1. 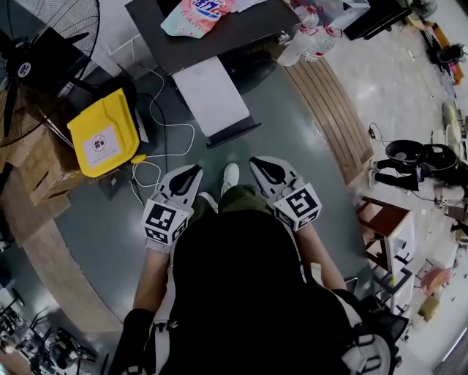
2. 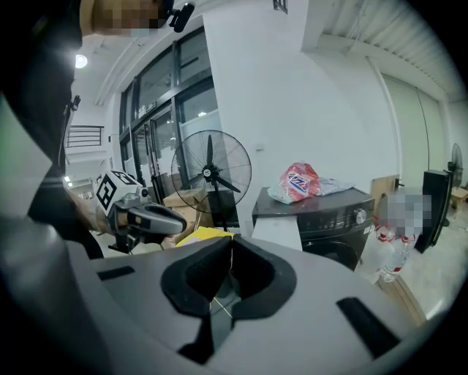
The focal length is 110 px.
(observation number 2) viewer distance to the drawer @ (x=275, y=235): 37.0 centimeters.
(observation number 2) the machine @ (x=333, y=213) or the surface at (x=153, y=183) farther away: The surface at (x=153, y=183).
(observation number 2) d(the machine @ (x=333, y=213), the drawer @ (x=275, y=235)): 26.1 centimeters.
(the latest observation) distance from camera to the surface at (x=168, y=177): 205.2 centimeters.
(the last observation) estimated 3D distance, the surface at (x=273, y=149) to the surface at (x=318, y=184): 67.7 centimeters.
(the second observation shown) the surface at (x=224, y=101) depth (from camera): 111.9 centimeters.
